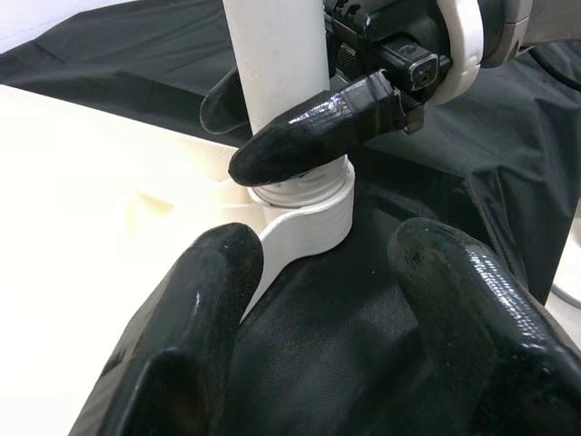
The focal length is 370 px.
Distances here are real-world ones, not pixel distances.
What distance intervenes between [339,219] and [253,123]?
0.06 m

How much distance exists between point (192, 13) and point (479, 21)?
0.41 m

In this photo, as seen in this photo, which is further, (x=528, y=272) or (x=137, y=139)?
(x=137, y=139)

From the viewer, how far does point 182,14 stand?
1.490ft

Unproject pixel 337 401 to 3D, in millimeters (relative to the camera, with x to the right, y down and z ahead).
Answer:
(16, 64, 129)

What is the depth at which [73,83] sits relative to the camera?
0.34m

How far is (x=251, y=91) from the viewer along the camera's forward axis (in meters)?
0.14

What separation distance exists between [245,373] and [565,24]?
18.9cm

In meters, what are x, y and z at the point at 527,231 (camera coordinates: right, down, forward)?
(0.118, 0.006, 0.182)

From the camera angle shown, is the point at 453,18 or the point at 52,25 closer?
the point at 453,18

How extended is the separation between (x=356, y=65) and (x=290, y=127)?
0.153 ft

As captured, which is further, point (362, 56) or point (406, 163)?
point (406, 163)

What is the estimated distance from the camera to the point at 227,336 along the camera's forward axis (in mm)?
69

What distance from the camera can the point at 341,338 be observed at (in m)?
0.15

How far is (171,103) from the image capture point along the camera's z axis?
292mm

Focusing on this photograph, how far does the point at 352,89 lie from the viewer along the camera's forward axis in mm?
130

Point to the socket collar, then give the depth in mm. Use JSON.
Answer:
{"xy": [305, 201], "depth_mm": 160}

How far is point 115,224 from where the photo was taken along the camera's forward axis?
211 mm
